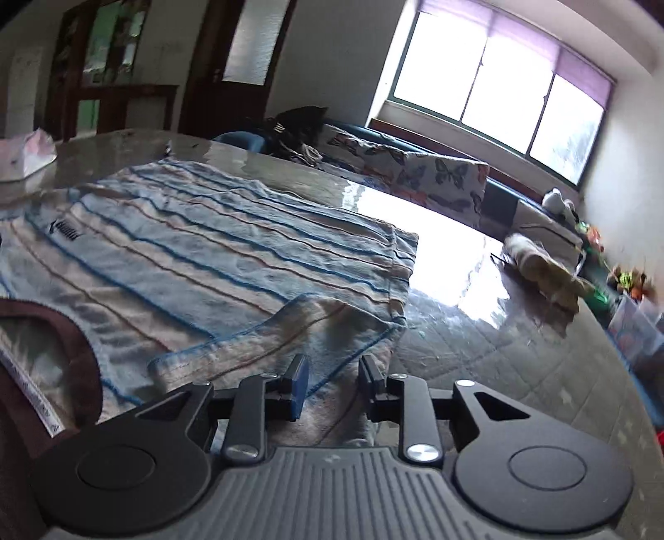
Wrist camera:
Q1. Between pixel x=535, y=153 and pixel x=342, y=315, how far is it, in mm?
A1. about 3078 mm

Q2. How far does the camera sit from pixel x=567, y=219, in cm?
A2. about 172.4 cm

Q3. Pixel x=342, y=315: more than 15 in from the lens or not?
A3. no

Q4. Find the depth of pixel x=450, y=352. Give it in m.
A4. about 0.237 m

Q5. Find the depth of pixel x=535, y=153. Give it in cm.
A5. about 223.9 cm

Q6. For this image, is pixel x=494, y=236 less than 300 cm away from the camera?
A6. yes

